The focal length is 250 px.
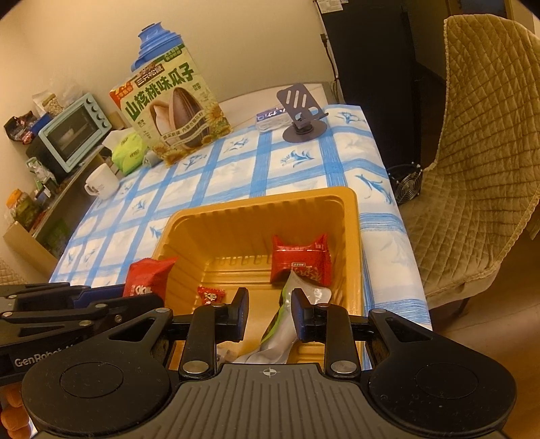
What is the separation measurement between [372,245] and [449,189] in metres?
0.602

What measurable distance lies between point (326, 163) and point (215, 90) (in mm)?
1003

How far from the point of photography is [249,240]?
28.9cm

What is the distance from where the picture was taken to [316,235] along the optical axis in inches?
10.32

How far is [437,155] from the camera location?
2.163ft

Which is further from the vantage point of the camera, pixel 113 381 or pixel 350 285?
pixel 350 285

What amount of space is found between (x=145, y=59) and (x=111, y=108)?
994mm

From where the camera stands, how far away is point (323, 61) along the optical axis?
36.74 inches

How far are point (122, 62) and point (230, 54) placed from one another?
2.004 feet

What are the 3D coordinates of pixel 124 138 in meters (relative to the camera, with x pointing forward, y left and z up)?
(0.662, 0.457, 0.299)

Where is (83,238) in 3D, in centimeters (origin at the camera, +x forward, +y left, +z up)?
(54.2, 49.6, -1.2)

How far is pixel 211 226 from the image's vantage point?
289 mm

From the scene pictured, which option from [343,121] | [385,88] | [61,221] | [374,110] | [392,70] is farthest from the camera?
[61,221]

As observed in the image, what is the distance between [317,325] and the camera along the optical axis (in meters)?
0.092

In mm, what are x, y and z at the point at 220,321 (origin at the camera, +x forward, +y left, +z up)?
(88, 18, -33)

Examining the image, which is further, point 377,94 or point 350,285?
point 377,94

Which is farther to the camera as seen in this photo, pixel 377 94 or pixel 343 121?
pixel 377 94

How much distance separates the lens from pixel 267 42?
34.89 inches

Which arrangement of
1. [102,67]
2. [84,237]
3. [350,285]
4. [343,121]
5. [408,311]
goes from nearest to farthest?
[350,285] → [408,311] → [343,121] → [84,237] → [102,67]

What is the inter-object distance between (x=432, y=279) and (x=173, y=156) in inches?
27.20

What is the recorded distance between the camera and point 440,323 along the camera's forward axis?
0.777 meters

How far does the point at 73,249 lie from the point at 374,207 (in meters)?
0.708

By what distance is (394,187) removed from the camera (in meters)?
0.615
